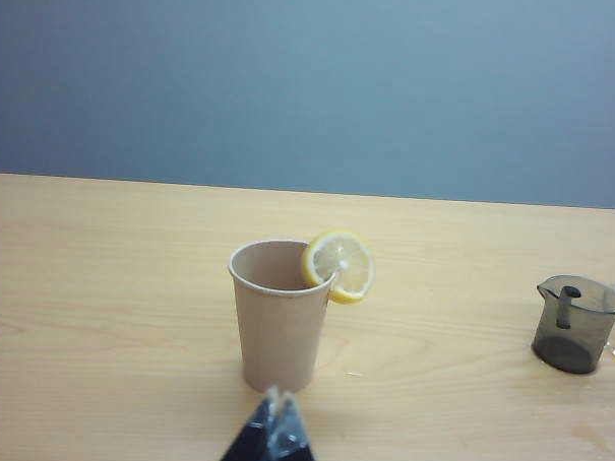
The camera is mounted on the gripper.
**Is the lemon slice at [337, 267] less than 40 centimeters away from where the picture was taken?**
yes

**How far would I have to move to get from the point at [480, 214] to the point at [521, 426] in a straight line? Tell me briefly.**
Looks like 41.7 centimeters.

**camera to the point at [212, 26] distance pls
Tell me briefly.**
Depth: 64.0 centimeters.

